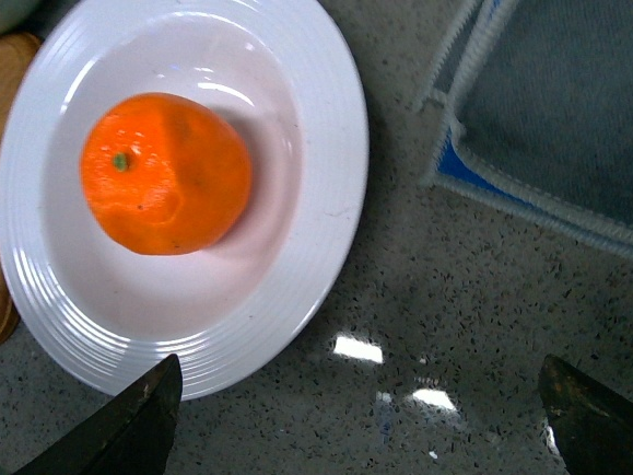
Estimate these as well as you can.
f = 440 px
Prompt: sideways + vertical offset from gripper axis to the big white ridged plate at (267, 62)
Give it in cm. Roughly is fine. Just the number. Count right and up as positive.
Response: [-3, 5]

